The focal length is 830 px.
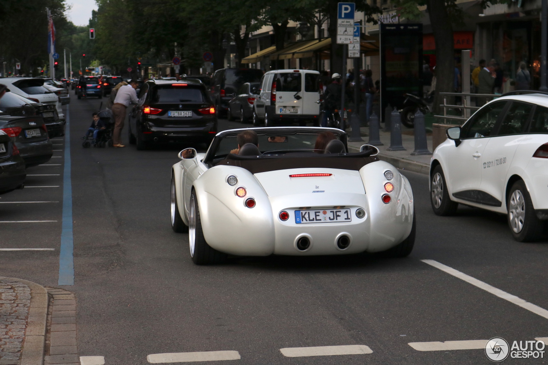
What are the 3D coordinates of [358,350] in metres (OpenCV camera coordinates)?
(0.48, 0.95, 4.71)

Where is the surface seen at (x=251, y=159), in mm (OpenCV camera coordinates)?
(-186, -195, 6980)

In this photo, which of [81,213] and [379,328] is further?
[81,213]

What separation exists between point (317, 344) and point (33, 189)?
9.44 meters

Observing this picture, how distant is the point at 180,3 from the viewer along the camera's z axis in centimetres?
4809

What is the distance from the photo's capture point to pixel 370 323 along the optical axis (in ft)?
17.3

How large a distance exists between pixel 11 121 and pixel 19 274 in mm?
6850

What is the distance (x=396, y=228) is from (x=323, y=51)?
3016 cm

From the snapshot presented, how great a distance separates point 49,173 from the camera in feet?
51.3

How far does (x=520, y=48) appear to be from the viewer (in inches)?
1211

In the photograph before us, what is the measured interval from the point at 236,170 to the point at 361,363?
273 cm

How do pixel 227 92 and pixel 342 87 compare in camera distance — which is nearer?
pixel 342 87

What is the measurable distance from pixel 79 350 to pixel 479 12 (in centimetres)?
2854

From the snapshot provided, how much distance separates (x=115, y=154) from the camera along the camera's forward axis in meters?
19.4

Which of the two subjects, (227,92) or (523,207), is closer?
(523,207)

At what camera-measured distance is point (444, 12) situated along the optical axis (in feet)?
75.0

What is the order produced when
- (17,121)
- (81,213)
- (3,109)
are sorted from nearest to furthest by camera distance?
(81,213) → (17,121) → (3,109)

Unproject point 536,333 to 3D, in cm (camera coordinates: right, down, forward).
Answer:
(157, 90, 498)

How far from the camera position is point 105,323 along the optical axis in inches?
211

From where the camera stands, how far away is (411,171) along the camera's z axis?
15.4 metres

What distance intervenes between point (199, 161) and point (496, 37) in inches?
1057

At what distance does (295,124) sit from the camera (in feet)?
92.0

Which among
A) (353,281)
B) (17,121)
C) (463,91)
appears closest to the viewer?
(353,281)
